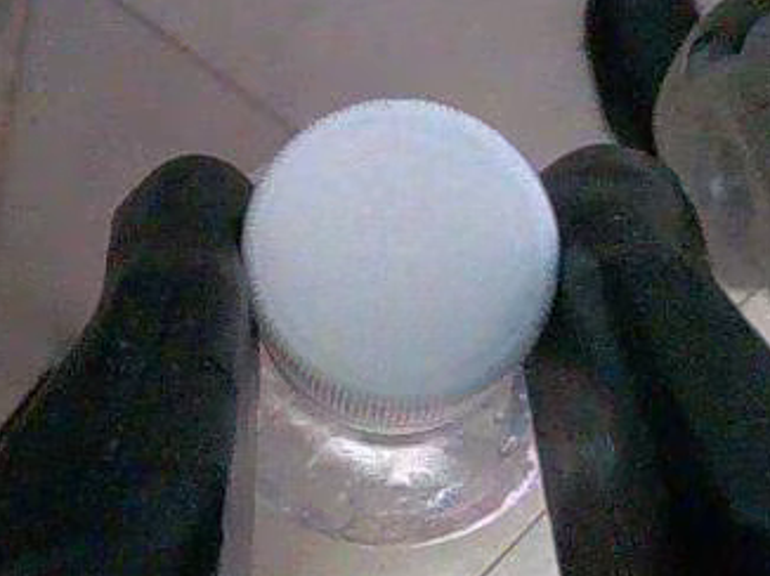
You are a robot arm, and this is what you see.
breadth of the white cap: 2.8 centimeters
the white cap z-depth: 8.5 centimeters
